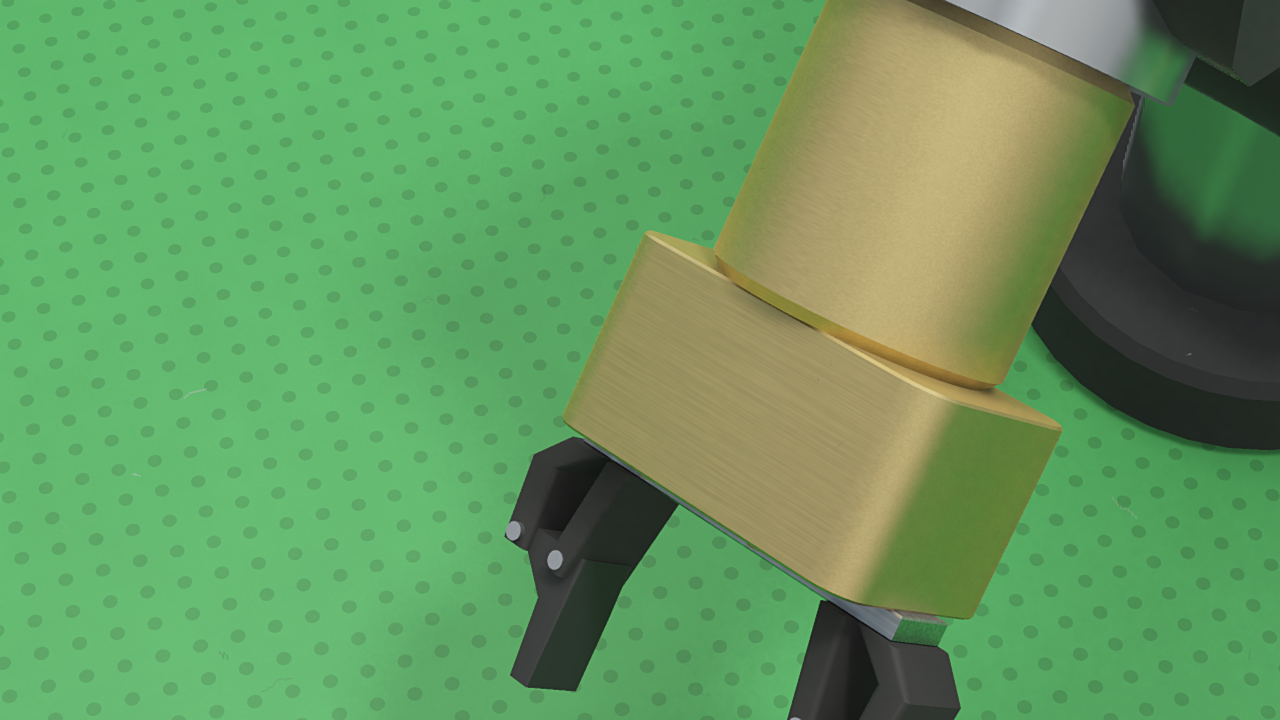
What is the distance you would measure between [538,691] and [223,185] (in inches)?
8.50

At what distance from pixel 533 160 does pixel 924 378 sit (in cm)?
34.7

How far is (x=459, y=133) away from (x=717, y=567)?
18.8 centimetres

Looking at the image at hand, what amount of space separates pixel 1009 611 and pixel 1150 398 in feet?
0.269

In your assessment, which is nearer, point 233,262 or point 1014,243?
point 1014,243

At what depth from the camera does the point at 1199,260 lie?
774 mm

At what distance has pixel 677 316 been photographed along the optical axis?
21.96 inches

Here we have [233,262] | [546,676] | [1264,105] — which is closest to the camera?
[546,676]

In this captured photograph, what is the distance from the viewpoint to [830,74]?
536 mm

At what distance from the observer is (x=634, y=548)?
1.971ft

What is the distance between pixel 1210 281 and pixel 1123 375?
39mm

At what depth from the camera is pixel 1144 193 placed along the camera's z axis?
781 mm

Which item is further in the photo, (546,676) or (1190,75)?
(1190,75)

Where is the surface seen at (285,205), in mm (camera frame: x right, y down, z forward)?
(-117, -51, 845)

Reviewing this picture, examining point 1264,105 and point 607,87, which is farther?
point 607,87

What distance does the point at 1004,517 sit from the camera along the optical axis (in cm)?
55.1

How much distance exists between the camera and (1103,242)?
79.8 cm

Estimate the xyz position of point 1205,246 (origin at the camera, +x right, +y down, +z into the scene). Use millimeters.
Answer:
(170, -34, 768)

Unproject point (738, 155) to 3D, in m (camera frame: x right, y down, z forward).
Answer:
(0.033, -0.069, 0.860)

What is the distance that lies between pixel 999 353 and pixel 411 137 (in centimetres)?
36.1

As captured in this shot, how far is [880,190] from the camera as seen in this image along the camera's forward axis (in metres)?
0.526

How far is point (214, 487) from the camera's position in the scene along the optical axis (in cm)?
78.2

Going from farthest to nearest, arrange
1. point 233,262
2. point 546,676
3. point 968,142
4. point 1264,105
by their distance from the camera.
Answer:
1. point 233,262
2. point 1264,105
3. point 546,676
4. point 968,142
